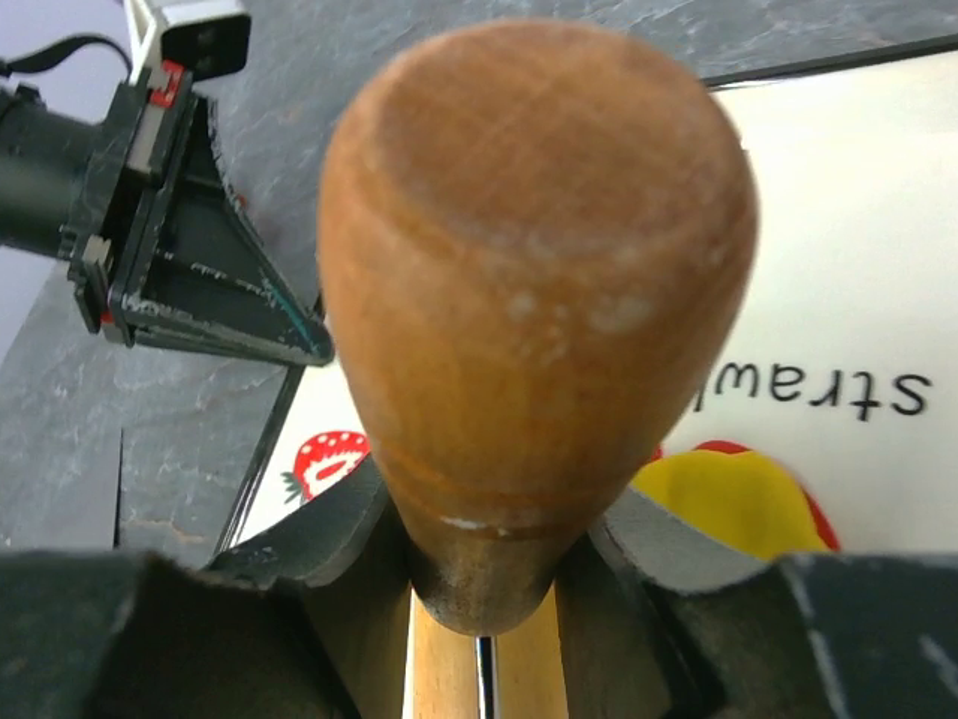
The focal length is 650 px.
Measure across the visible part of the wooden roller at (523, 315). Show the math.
Physical size ≈ 3.5 cm
Endpoints: (348, 374), (753, 240)
Size in the image = √((753 - 348)² + (374 - 240)²) = 427 px
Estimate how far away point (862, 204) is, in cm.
18.8
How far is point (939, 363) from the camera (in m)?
0.162
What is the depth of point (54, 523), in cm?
37.1
